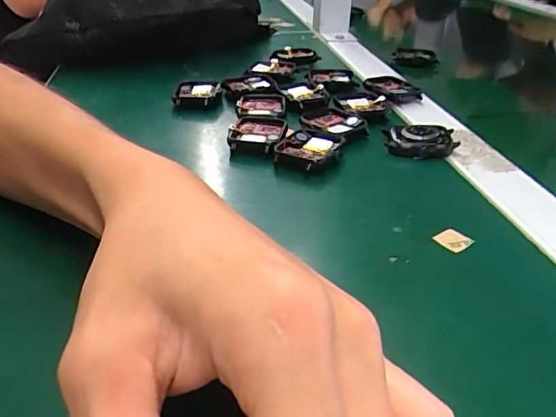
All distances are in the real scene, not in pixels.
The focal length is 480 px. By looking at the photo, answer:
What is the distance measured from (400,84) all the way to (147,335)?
34.9cm

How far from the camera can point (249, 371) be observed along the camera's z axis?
0.100 metres

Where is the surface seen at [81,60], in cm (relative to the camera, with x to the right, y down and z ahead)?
(-18.4, -13.8, 45.0)

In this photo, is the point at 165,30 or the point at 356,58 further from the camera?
the point at 356,58

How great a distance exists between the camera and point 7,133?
229 millimetres

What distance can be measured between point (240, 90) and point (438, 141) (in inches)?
6.78

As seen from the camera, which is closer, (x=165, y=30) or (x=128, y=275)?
(x=128, y=275)

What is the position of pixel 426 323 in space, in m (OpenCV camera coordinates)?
(0.068, 0.053, 0.220)

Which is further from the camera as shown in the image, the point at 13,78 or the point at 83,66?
the point at 83,66

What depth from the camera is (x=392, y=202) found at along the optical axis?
0.275 m

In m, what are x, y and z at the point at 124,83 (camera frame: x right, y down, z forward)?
(-0.142, -0.116, 0.443)

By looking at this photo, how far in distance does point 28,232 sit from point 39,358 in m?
0.091

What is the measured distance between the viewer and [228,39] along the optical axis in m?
0.518

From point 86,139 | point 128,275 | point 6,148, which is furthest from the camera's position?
point 6,148

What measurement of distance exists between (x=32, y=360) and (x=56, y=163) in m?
0.080

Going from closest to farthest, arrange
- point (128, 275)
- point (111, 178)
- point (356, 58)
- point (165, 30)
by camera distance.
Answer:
point (128, 275) → point (111, 178) → point (165, 30) → point (356, 58)

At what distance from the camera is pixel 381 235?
249mm

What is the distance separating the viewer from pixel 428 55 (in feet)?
1.681

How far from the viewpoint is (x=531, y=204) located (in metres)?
0.273

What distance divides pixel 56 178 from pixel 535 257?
0.743ft

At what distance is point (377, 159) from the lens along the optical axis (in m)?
0.327

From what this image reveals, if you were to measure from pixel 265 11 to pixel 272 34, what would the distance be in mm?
307

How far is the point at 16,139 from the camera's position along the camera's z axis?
0.735 feet
